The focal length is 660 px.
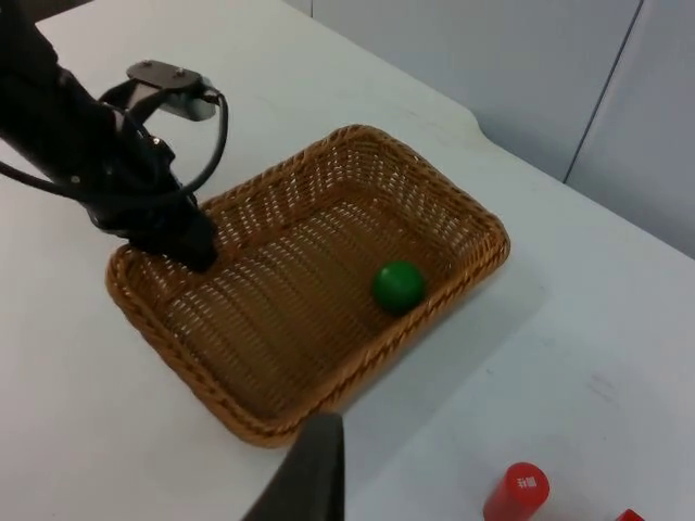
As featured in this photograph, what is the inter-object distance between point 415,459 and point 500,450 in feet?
0.22

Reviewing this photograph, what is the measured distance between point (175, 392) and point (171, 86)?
9.11 inches

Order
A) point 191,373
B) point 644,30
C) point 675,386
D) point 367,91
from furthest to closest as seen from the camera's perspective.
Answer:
point 367,91, point 644,30, point 675,386, point 191,373

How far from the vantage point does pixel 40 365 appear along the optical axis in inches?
20.81

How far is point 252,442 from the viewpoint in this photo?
1.434 feet

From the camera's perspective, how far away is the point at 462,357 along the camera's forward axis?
563 millimetres

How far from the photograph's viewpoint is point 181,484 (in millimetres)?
475

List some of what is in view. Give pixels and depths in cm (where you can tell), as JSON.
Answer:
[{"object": "ball", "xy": [399, 284], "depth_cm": 54.6}, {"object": "basket", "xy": [273, 413]}]

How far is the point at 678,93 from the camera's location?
618 millimetres

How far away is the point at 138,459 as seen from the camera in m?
0.48

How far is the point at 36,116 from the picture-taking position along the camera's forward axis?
38.5 cm

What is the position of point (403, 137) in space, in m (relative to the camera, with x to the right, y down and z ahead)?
(0.065, -0.162, 0.755)

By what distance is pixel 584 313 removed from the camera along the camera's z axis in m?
0.61

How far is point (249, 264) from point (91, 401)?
175mm

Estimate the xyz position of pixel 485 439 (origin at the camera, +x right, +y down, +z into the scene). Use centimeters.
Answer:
(10.8, 12.4, 51.5)

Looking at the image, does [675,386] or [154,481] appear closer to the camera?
[154,481]

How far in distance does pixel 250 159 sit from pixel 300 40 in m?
0.25

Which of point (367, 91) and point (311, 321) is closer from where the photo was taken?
point (311, 321)
